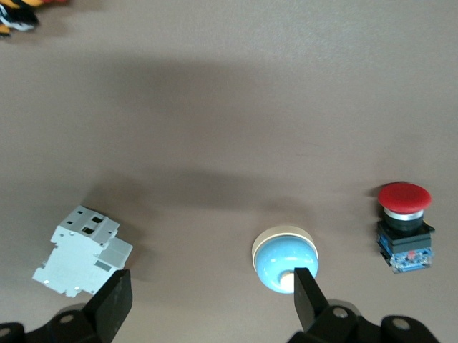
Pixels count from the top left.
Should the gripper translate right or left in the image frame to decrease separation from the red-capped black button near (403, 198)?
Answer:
right
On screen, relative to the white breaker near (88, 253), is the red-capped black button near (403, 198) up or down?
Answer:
up
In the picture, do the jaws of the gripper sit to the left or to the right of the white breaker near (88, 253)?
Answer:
right
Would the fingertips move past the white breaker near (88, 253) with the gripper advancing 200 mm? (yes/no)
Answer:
yes
